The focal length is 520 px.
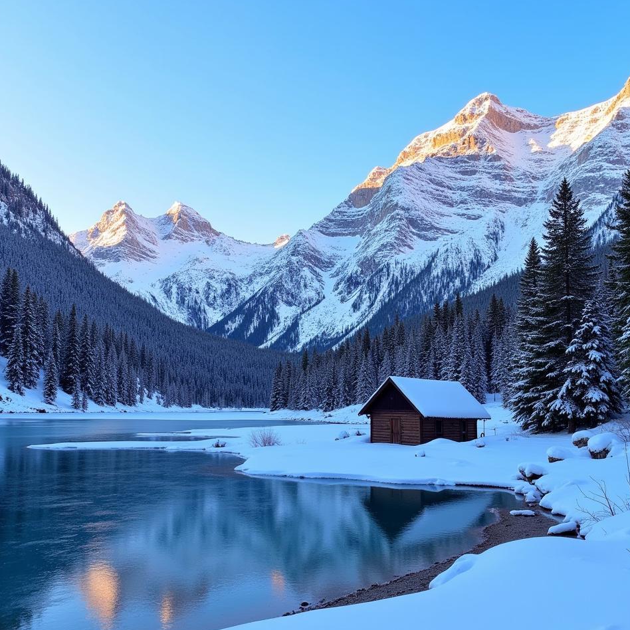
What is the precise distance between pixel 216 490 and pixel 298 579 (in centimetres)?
1356

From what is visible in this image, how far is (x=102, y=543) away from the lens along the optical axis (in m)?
16.3

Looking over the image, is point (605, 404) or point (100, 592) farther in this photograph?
point (605, 404)

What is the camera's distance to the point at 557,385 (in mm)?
37984

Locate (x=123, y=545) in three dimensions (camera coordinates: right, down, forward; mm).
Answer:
(-6001, 7239, 16095)

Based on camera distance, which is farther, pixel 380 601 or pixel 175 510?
pixel 175 510

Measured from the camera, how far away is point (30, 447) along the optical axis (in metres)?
41.4

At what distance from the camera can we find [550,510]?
19.9 meters

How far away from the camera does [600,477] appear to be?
19.1 meters

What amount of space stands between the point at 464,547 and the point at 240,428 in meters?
58.7

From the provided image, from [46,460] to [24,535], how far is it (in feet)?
66.9

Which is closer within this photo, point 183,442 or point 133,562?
point 133,562

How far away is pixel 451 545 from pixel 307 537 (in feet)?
15.6

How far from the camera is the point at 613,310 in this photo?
136ft

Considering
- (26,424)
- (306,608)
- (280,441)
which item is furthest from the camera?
(26,424)

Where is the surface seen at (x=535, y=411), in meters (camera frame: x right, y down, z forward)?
(16.46, 7.21, 38.11)

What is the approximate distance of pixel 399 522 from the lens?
19.5 metres

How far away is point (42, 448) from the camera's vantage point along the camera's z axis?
4128 centimetres

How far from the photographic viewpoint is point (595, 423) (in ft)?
116

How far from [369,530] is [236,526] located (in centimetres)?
483

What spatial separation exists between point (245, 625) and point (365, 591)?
207 inches

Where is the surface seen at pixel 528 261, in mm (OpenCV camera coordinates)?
(20655, -5151, 49765)

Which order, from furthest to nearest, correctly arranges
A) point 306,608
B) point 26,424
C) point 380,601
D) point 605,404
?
point 26,424, point 605,404, point 306,608, point 380,601
